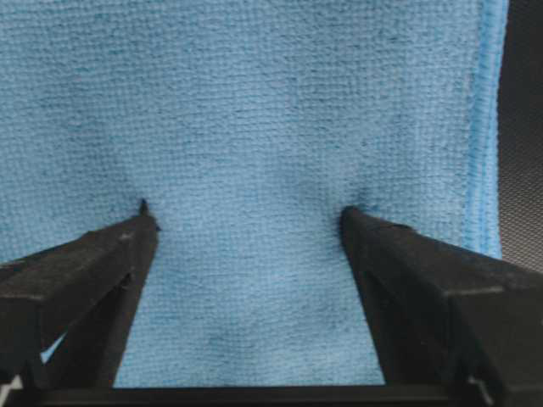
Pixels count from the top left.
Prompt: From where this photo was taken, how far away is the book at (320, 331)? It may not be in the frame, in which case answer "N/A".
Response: N/A

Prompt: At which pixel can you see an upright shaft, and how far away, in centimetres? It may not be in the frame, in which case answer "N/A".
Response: N/A

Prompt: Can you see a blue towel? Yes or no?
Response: Yes

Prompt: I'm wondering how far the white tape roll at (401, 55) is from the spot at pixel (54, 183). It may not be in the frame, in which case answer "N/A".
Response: N/A

